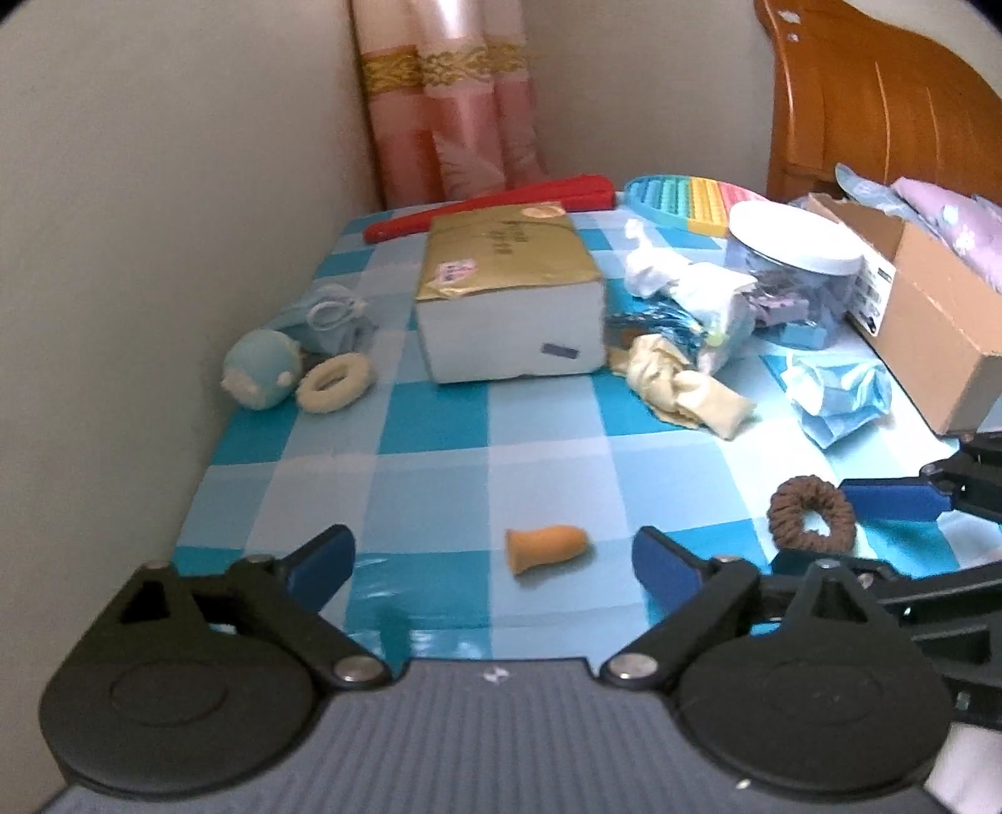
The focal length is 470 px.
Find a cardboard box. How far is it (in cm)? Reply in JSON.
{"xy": [509, 298], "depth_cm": 22.9}
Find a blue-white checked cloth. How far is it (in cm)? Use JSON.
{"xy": [426, 470], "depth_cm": 22.2}
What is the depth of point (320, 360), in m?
0.289
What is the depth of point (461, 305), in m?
0.231
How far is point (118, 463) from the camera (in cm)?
16.7
